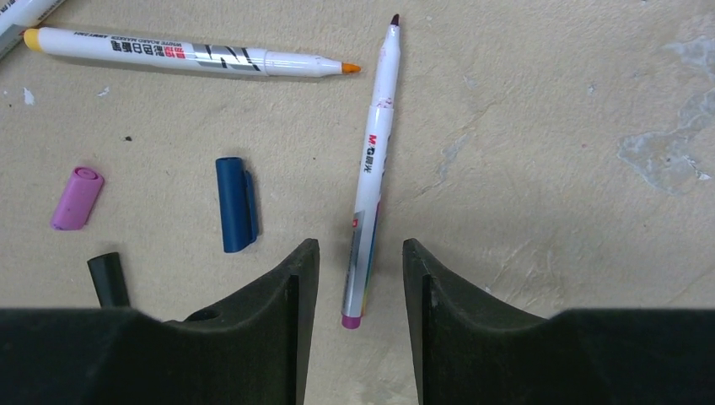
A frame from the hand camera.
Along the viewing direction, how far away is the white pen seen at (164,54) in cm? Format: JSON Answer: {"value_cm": 14}
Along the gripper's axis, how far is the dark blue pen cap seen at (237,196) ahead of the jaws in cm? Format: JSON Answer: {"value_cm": 2}
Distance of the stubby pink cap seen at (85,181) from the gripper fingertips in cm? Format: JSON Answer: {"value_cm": 13}
